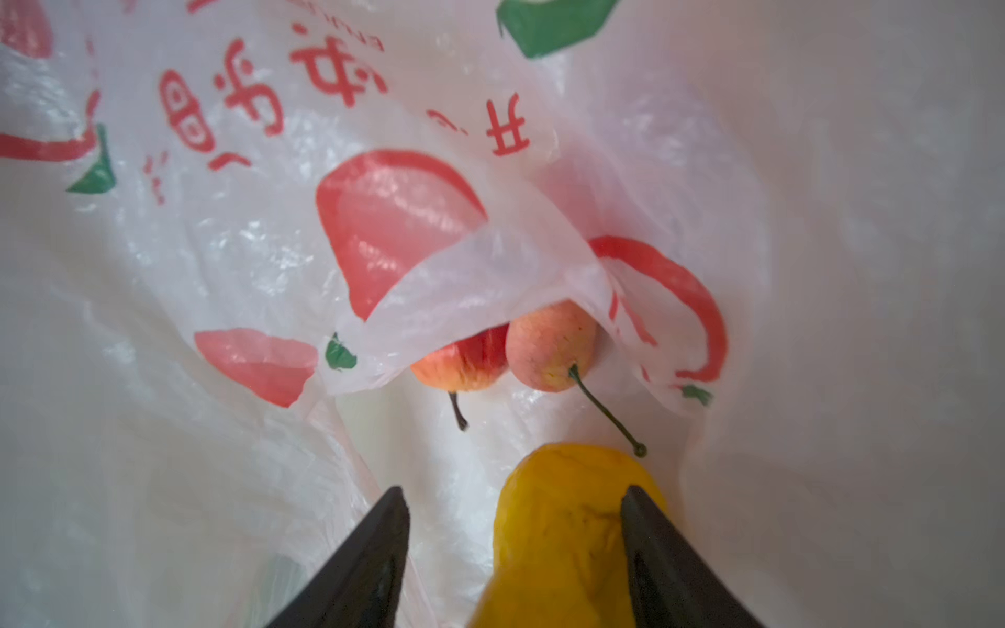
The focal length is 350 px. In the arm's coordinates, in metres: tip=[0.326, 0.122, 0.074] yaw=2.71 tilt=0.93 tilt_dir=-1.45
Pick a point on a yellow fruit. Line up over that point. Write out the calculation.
Yellow fruit: at (560, 538)
Spot straight below the gripper: (599, 474)
Offset right in the picture ≈ 0.008 m, ignoring height (the point only appears left of the landing spot because of the viewpoint)
Offset up in the picture ≈ -0.008 m
Picture right, in the arm's axes = (cos(yaw), sin(yaw)) = (cos(2.71), sin(2.71)) = (-0.908, 0.418)
Picture up, in the arm's axes = (-sin(yaw), cos(yaw)) = (-0.418, -0.908)
Move = offset right * picture right + offset up * picture up = 0.008 * (-0.908, 0.418) + (-0.008) * (-0.418, -0.908) = (-0.004, 0.011) m
New position = tip + move = (0.326, 0.122) + (-0.004, 0.011) = (0.322, 0.133) m
Length of the move = sqrt((-0.004)^2 + 0.011^2) = 0.012 m
Lined up before the move (within 0.02 m)? 0.012 < 0.02, so yes
